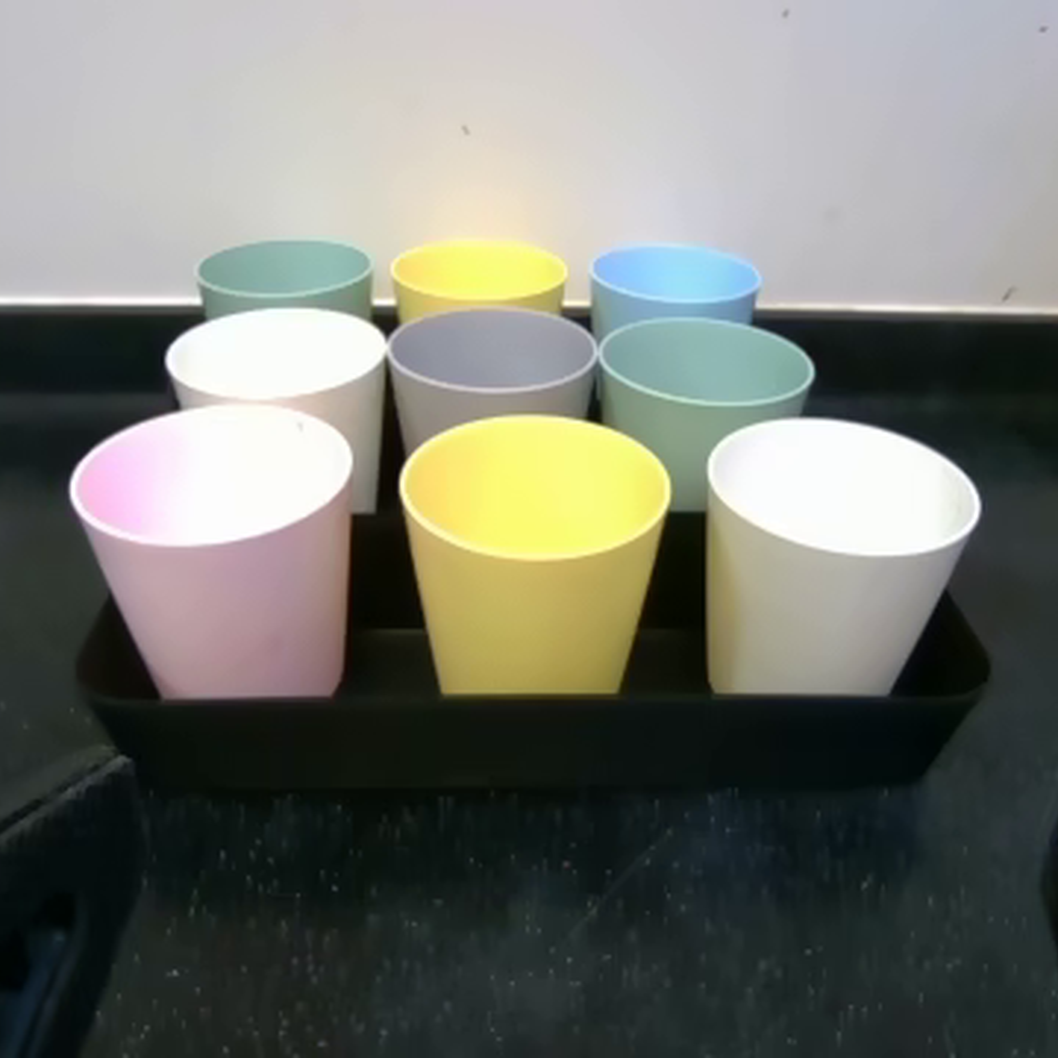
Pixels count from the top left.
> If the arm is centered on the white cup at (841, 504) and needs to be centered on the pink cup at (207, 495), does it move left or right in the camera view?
left
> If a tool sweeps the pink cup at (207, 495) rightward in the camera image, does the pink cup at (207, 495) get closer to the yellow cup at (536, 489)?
yes
